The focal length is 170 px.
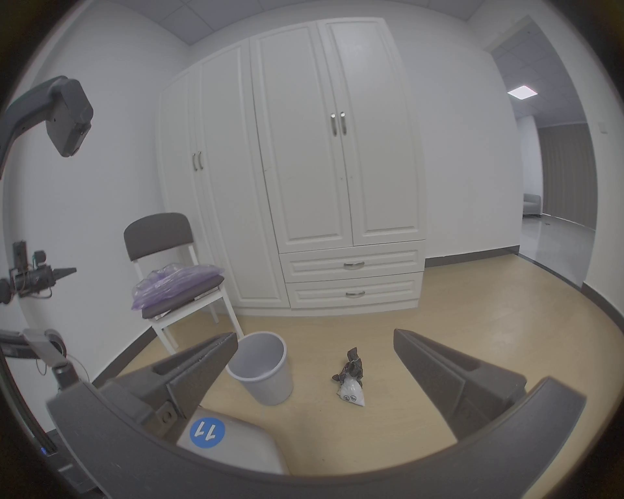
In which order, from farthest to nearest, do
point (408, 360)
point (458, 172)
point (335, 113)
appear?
1. point (458, 172)
2. point (335, 113)
3. point (408, 360)

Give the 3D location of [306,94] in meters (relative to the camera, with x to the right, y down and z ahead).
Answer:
(-0.023, -0.752, 0.632)

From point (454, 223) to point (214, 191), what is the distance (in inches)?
75.16

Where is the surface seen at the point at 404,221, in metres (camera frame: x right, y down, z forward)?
(0.464, -0.145, 0.776)

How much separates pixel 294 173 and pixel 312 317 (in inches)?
33.18

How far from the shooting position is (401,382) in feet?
1.713

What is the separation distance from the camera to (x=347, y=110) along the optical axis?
2.109ft

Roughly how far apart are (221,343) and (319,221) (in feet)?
2.579

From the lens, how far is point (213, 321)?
1065 millimetres

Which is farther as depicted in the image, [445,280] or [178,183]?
[445,280]

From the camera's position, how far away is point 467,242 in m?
1.281

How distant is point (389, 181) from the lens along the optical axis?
726mm

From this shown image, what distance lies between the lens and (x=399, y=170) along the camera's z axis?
702 mm

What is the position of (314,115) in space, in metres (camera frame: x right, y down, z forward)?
(0.013, -0.634, 0.668)

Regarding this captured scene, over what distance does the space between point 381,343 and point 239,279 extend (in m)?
0.900

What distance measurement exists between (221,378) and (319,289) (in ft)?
2.306

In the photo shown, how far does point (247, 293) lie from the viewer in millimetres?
1036

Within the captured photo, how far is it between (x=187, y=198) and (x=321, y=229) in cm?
85.2

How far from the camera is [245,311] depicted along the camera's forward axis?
109.8cm

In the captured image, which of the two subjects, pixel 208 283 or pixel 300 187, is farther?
pixel 300 187

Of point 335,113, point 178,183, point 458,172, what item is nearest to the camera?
point 335,113

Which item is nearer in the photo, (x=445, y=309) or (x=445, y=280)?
(x=445, y=309)

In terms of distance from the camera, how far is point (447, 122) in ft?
3.221
